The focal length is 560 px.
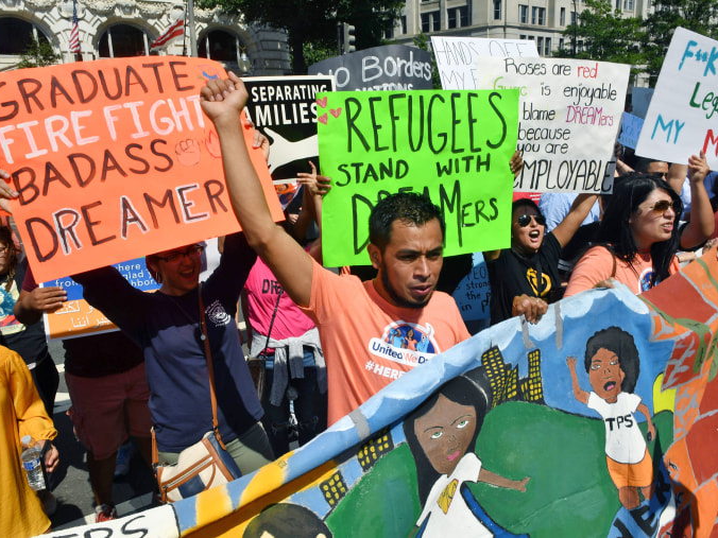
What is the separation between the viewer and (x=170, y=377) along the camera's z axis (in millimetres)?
2413

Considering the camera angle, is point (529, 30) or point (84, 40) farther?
point (529, 30)

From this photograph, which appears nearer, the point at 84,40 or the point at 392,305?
the point at 392,305

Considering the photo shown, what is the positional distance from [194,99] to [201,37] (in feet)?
122

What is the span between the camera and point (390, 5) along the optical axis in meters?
31.1

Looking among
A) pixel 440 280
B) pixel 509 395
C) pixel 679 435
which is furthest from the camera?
pixel 440 280

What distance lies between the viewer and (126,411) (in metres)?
3.40

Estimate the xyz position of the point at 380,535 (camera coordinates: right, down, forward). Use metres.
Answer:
(0.06, 0.73, 1.53)

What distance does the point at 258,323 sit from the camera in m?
3.85

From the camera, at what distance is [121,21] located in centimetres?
3229

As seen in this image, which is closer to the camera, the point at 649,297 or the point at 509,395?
the point at 509,395

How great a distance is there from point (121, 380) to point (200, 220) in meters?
1.61

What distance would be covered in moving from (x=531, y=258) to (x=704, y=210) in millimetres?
1126

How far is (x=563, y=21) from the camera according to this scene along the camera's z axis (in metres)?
60.3

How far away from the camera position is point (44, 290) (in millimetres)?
2552

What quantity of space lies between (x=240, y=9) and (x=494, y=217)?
31.4 m

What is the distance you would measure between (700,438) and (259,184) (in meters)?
2.10

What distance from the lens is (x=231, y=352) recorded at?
2.54m

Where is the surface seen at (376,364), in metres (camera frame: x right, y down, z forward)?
(0.06, 0.33, 1.95)

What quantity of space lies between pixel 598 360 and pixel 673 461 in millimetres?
593

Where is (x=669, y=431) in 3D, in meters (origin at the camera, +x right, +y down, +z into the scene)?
(1.25, 0.66, 2.25)

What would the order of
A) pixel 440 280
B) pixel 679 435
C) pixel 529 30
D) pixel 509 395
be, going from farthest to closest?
pixel 529 30 > pixel 440 280 > pixel 679 435 > pixel 509 395

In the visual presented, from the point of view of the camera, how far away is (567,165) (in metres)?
3.51
